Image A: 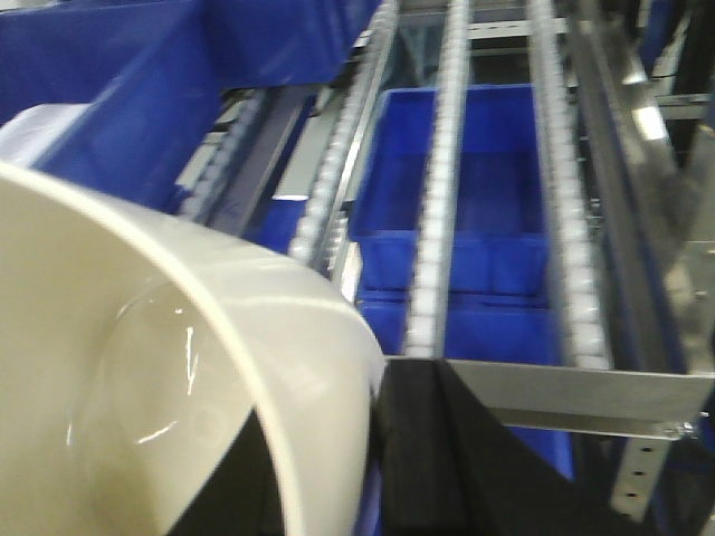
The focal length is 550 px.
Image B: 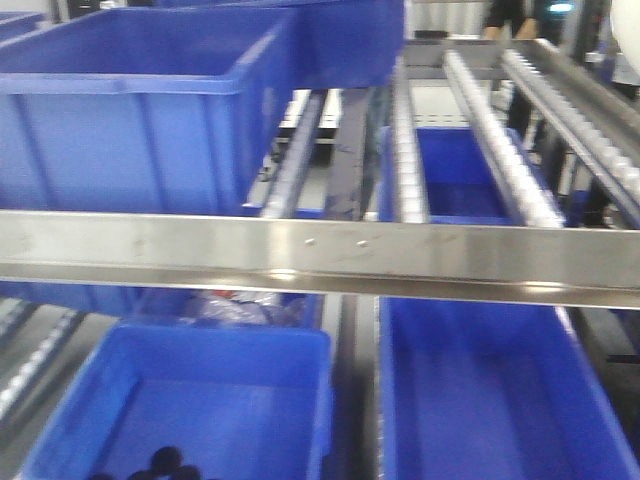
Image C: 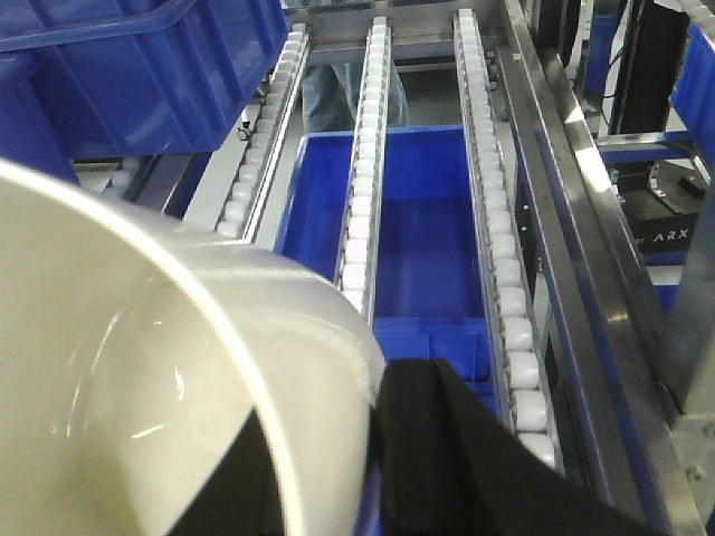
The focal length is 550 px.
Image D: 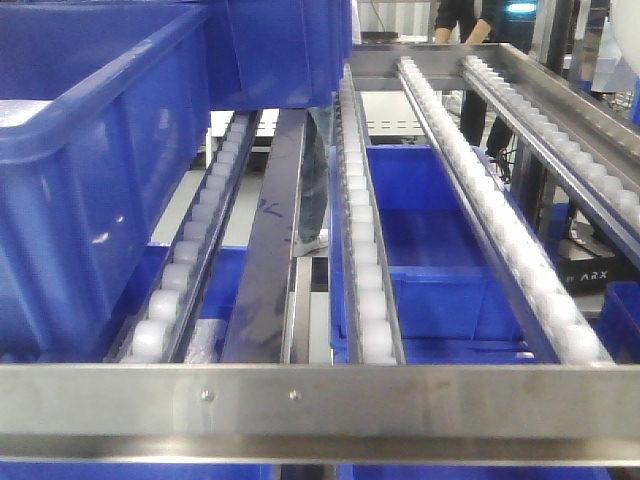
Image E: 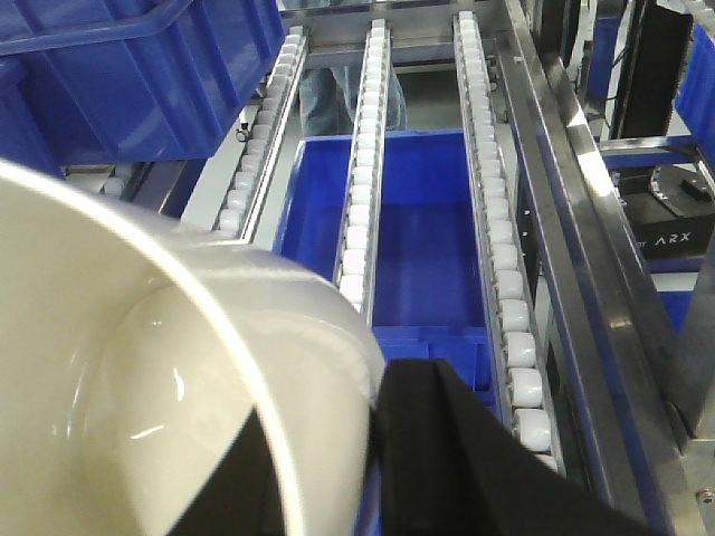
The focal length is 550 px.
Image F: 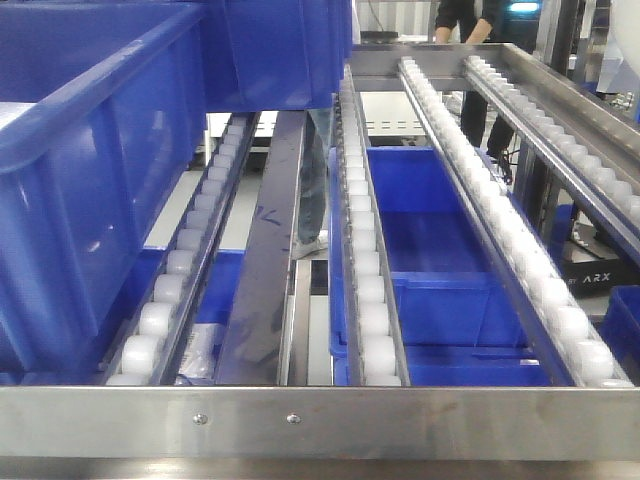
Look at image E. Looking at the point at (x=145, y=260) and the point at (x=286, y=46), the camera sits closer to the point at (x=145, y=260).
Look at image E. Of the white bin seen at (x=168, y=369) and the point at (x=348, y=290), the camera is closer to the white bin seen at (x=168, y=369).
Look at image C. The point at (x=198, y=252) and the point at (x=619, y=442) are 401 mm apart.
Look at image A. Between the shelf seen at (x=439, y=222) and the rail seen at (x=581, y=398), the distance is 230 mm.
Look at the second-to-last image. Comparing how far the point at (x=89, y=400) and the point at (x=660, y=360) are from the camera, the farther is the point at (x=660, y=360).
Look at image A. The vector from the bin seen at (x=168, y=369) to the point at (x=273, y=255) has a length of 67 mm.
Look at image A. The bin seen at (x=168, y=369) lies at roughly 163 mm from the camera.
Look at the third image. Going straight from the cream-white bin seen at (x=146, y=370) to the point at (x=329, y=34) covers 951 mm.
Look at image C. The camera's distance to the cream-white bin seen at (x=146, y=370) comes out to 161 mm.
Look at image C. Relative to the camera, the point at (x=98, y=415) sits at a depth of 160 mm.
